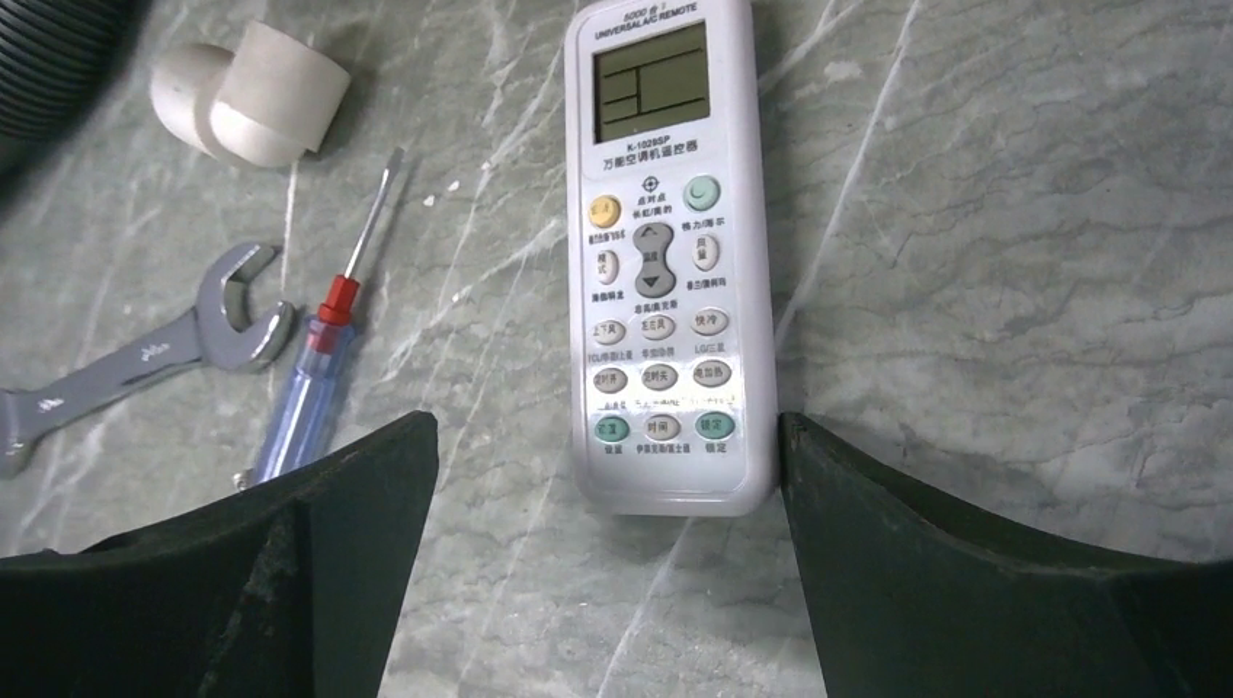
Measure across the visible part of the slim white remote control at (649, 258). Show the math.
Real size ≈ 4.9 cm
Edges: (570, 260), (766, 256)
Size in pixels = √((766 − 570)² + (260 − 256)²) = 196 px
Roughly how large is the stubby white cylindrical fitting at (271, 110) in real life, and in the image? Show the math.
Real size ≈ 4.4 cm
Edges: (248, 161), (303, 44)
Size in pixels = √((303 − 248)² + (161 − 44)²) = 129 px
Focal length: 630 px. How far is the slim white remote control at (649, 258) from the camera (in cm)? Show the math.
Depth = focal length × real size / size in pixels = 630 × 4.9 / 196 = 15.8 cm
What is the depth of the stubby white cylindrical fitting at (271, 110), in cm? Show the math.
Depth = focal length × real size / size in pixels = 630 × 4.4 / 129 = 21.5 cm
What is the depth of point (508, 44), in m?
0.203
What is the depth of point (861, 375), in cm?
14.8
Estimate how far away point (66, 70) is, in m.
0.285
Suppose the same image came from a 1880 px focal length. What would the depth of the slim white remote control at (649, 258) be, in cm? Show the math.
Depth = focal length × real size / size in pixels = 1880 × 4.9 / 196 = 47.0 cm
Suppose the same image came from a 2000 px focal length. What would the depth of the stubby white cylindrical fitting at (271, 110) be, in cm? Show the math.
Depth = focal length × real size / size in pixels = 2000 × 4.4 / 129 = 68.2 cm
